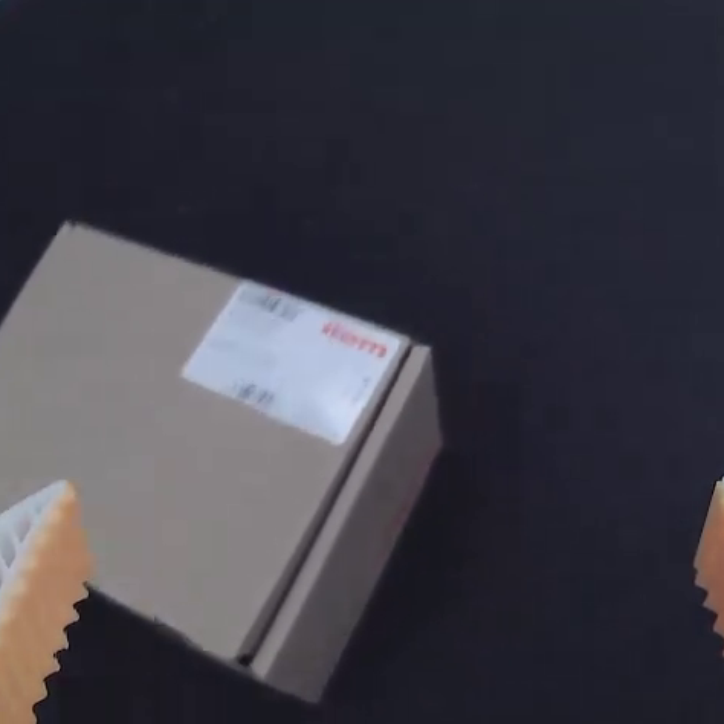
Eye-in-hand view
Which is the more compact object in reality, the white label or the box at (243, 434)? the white label
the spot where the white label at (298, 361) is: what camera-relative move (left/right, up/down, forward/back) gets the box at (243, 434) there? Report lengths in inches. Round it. 1 inch to the right; 1 inch up; 0 inches forward
